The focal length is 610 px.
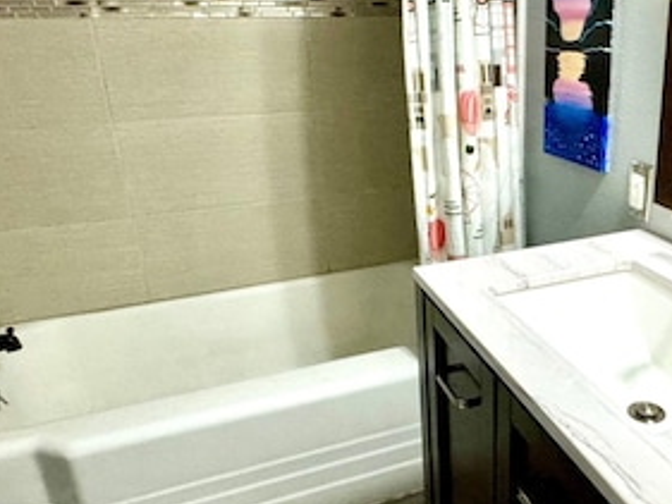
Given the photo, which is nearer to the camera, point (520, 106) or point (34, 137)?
point (520, 106)

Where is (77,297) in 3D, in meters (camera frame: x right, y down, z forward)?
(-0.82, 0.15, 2.36)

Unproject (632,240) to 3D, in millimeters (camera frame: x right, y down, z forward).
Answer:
(655, -26, 1221)

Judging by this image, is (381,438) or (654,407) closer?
(654,407)

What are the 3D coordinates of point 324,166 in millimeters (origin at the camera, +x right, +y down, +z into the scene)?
(-14, -329, 2353)

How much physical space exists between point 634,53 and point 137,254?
1790 millimetres

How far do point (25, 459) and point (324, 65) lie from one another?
57.1 inches

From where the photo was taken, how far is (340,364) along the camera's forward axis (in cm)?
176

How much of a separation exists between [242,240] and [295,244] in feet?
0.62

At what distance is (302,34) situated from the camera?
219cm

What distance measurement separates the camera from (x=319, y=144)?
7.63ft

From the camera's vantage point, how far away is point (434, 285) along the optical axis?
42.7 inches

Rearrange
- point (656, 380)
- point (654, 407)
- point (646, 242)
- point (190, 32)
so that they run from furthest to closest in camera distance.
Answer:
1. point (190, 32)
2. point (646, 242)
3. point (656, 380)
4. point (654, 407)

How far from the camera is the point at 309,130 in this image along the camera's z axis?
2304 millimetres

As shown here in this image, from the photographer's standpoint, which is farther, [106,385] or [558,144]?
[106,385]

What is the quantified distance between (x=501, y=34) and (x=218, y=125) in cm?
108

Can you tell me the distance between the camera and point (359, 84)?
2.27m

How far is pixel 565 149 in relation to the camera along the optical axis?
4.90 ft

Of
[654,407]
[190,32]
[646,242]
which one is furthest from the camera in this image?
[190,32]

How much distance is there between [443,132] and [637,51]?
0.57 metres

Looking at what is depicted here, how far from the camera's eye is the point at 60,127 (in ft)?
7.19

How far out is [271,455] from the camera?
67.8 inches

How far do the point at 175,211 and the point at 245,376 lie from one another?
66cm
